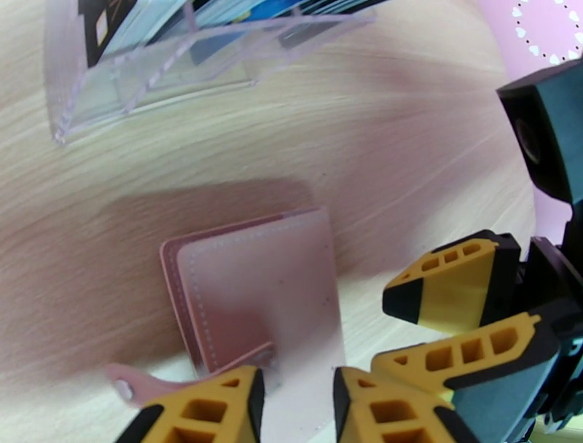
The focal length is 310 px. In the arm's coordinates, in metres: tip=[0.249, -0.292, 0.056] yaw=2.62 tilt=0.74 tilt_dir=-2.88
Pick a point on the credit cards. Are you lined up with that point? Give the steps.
Credit cards: at (244, 12)
Spot straight below the gripper: (262, 353)
Gap right in the picture ≈ -0.024 m
Gap up in the picture ≈ 0.116 m
Picture right, in the arm's axes = (cos(yaw), sin(yaw)) = (cos(2.62), sin(2.62)) = (-0.867, 0.498)
Picture up, in the arm's axes = (-sin(yaw), cos(yaw)) = (-0.498, -0.867)
Move = gap right * picture right + gap up * picture up = -0.024 * (-0.867, 0.498) + 0.116 * (-0.498, -0.867) = (-0.037, -0.113) m
Goal = tip + move = (0.249, -0.292) + (-0.037, -0.113) = (0.212, -0.405) m
Distance to move = sqrt((-0.037)^2 + (-0.113)^2) = 0.119 m
Lined up (within 0.02 m)? 0.119 >= 0.02, so no
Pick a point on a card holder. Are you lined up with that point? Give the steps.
Card holder: at (255, 285)
Spot straight below the gripper: (262, 353)
Gap right in the picture ≈ -0.003 m
Gap up in the picture ≈ 0.027 m
Picture right, in the arm's axes = (cos(yaw), sin(yaw)) = (cos(2.62), sin(2.62)) = (-0.867, 0.498)
Picture up, in the arm's axes = (-sin(yaw), cos(yaw)) = (-0.498, -0.867)
Move = gap right * picture right + gap up * picture up = -0.003 * (-0.867, 0.498) + 0.027 * (-0.498, -0.867) = (-0.011, -0.025) m
Goal = tip + move = (0.249, -0.292) + (-0.011, -0.025) = (0.238, -0.317) m
Distance to move = sqrt((-0.011)^2 + (-0.025)^2) = 0.027 m
Lined up (within 0.02 m)? 0.027 >= 0.02, so no
